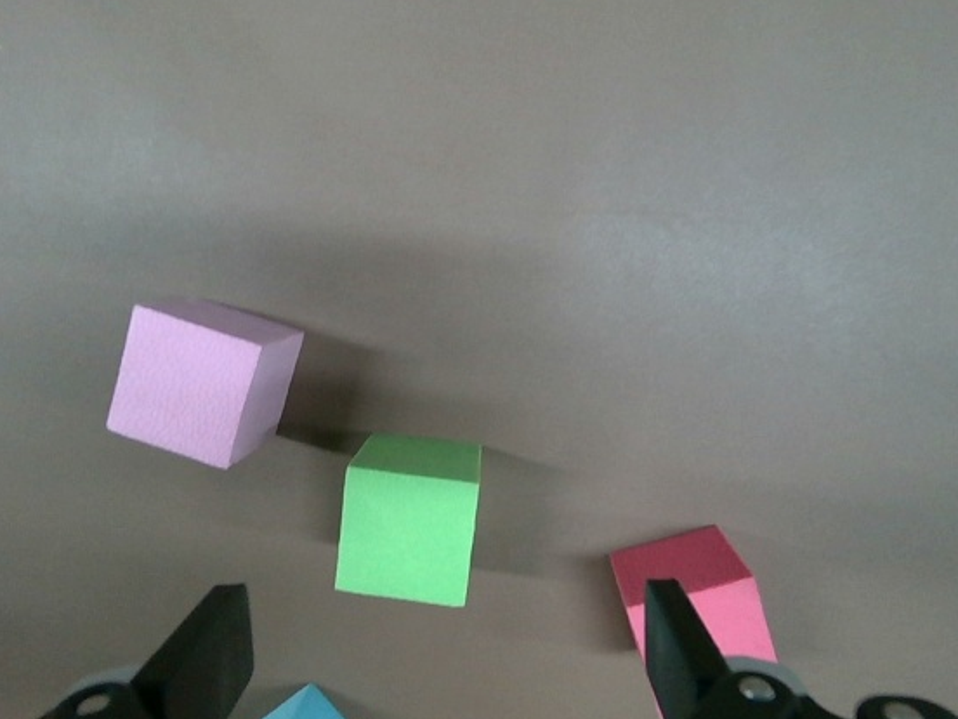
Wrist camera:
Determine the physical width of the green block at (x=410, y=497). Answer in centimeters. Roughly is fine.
approx. 6 centimeters
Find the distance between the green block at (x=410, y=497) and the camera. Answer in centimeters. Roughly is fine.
approx. 30 centimeters
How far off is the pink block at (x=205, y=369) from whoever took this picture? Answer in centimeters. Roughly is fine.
approx. 30 centimeters
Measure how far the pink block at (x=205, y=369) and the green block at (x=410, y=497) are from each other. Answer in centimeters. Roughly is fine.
approx. 11 centimeters
